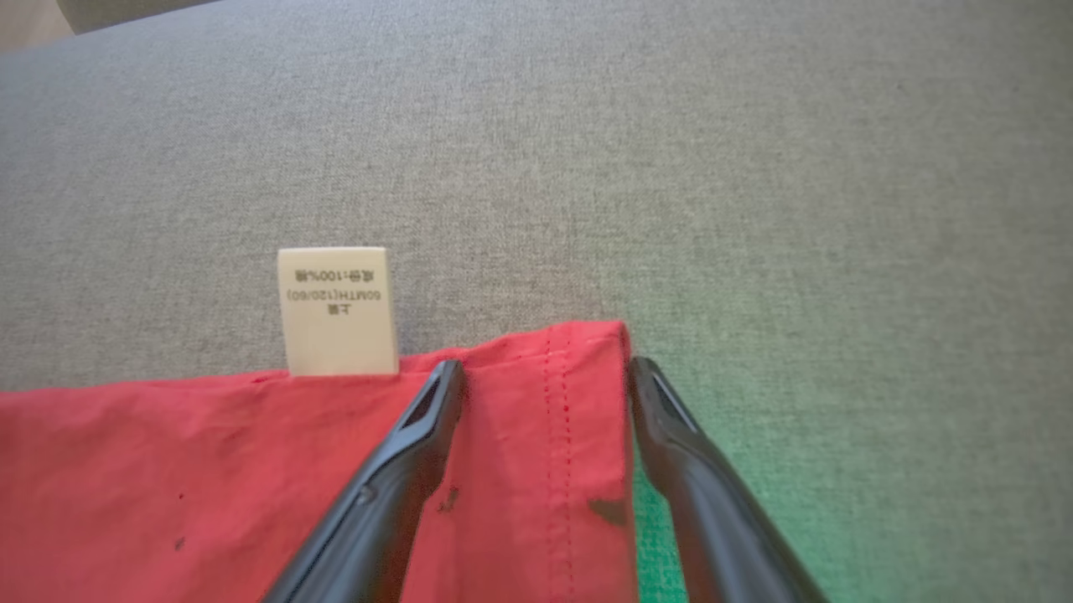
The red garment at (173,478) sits 10.5 centimetres from the camera.
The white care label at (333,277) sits 10.2 centimetres from the camera.
